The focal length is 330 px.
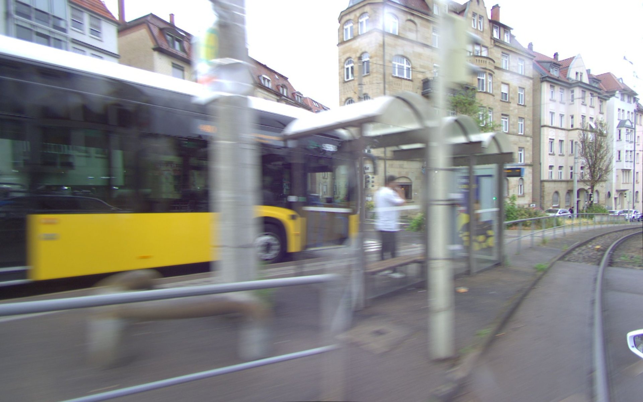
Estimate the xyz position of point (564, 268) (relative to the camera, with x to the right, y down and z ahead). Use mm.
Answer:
(4881, 1272, 6699)

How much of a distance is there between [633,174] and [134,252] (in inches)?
3188

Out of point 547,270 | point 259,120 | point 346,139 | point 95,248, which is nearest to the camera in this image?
point 259,120

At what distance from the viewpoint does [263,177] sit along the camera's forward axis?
3628 mm

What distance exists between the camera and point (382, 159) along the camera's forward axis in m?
27.7

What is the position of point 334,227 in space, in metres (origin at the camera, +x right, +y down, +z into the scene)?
(0.25, 0.56, 8.07)

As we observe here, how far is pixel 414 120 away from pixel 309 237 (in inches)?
144

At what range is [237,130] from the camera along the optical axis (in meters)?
3.52

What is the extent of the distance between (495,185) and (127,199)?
702 centimetres

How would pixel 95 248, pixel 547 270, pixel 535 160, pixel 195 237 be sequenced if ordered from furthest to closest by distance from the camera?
1. pixel 535 160
2. pixel 547 270
3. pixel 195 237
4. pixel 95 248

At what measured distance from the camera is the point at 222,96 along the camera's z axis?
3434 mm

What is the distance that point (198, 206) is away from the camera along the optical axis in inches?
224

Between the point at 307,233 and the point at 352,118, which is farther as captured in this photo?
the point at 307,233

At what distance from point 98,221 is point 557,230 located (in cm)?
1650

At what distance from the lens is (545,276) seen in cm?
610

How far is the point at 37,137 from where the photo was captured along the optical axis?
6.18m

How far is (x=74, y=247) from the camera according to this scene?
4557 millimetres

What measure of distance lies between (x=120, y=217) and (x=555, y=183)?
170ft

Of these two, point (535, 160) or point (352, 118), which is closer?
point (352, 118)

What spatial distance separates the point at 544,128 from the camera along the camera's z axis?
4201 centimetres

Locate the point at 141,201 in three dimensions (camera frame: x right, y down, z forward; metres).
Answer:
(-2.80, -0.02, 5.07)

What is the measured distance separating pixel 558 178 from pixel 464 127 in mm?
48241

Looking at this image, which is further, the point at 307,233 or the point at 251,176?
the point at 307,233
